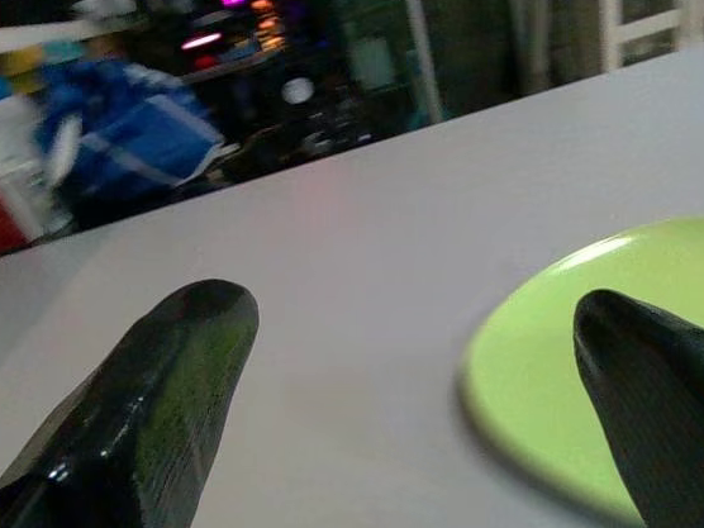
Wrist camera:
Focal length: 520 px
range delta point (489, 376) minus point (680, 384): 18.6 cm
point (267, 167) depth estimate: 96.8 cm
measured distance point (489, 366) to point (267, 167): 77.9 cm
